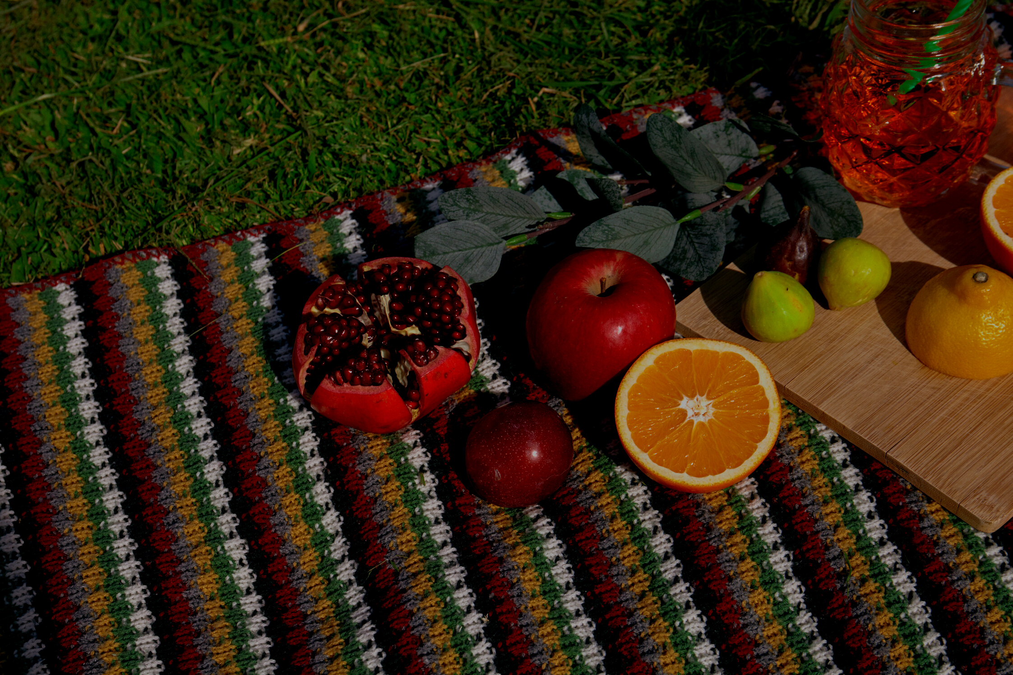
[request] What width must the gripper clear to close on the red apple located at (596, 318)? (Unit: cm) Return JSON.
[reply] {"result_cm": 7}
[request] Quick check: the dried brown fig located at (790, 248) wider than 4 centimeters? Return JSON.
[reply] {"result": false}
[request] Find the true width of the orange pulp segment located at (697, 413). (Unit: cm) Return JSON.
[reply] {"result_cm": 8}
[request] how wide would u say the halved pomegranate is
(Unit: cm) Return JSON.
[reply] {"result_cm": 10}
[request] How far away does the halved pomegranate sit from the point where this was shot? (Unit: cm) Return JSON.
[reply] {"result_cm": 51}
